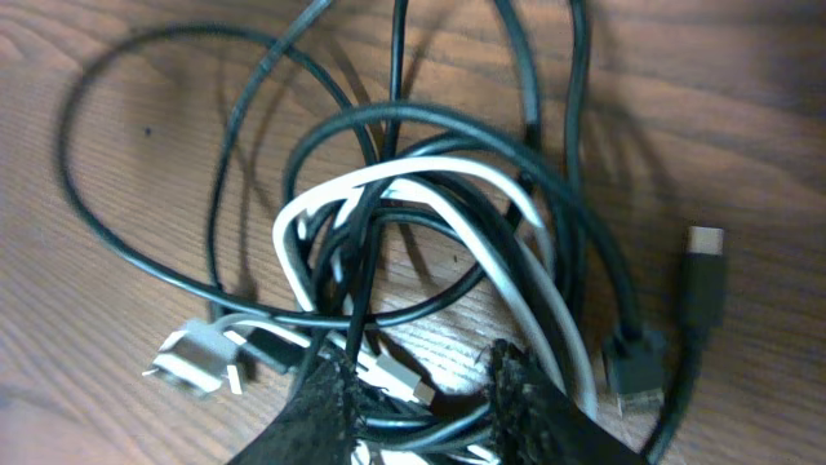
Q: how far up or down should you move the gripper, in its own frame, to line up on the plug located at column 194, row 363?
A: down: 4.1 centimeters
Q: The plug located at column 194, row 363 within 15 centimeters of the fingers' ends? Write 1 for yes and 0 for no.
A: 1
